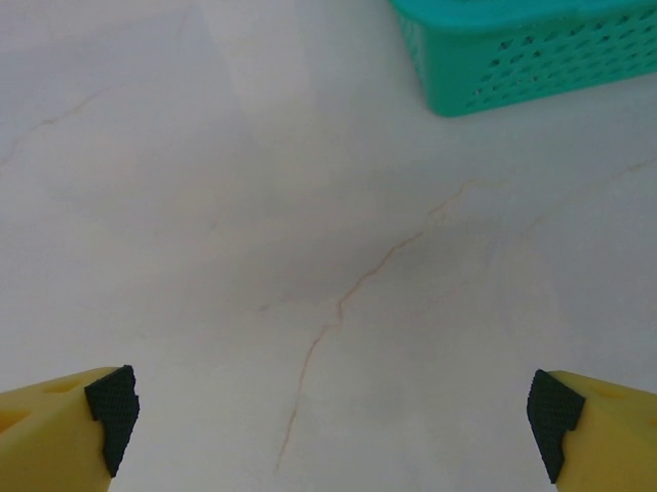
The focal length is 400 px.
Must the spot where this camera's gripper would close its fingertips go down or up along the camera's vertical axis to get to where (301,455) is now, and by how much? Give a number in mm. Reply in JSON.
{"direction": "down", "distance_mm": 69}

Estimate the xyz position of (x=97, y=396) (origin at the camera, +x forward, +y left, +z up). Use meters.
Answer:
(0.080, 0.046, -0.030)

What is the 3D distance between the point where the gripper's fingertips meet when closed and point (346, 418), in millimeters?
118

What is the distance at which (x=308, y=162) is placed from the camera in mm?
255

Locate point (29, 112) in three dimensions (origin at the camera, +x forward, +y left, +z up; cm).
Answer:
(29.9, 22.2, 10.0)

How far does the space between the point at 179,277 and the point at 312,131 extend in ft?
0.407

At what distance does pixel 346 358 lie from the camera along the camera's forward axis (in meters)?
0.210

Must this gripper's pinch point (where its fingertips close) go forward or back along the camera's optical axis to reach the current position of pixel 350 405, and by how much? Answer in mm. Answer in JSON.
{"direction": "forward", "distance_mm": 107}

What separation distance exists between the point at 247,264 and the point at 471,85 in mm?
158

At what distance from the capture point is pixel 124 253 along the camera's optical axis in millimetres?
246

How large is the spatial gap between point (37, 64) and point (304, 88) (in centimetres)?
22.1

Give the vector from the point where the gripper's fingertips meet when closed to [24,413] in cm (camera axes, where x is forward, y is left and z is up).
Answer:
(-2.4, 5.4, 0.4)

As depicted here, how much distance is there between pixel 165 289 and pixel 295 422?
106 mm

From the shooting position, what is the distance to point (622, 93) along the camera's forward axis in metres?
0.247

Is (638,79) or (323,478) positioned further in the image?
(638,79)

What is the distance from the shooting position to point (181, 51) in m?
0.304

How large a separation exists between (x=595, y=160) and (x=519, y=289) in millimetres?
94

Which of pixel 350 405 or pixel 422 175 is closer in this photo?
pixel 350 405

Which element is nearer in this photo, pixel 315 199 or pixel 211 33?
pixel 315 199

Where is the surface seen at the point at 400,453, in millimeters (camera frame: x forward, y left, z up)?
(191, -35, -99)

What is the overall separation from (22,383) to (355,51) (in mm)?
294

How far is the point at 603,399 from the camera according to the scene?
0.075m

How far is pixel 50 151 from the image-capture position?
28.3 cm

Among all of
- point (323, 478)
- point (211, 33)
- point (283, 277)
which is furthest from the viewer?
point (211, 33)

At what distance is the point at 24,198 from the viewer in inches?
10.63

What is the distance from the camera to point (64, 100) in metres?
0.299

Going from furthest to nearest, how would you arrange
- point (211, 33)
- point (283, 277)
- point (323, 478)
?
point (211, 33)
point (283, 277)
point (323, 478)
